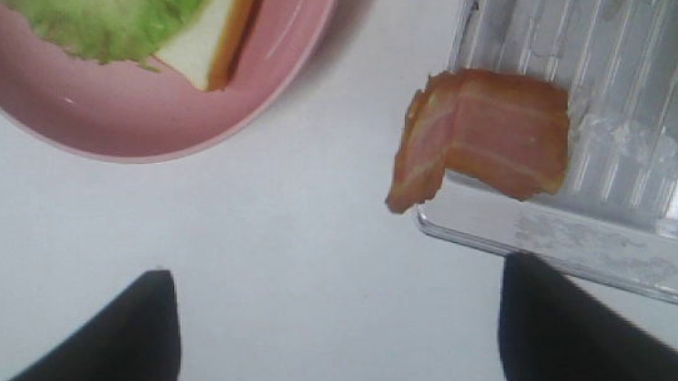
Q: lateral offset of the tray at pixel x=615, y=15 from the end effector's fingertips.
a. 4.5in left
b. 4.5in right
b
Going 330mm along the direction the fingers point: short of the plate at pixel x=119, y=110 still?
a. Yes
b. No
b
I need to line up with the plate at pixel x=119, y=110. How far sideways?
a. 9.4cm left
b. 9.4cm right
a
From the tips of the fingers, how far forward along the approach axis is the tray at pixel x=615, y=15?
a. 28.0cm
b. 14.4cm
b
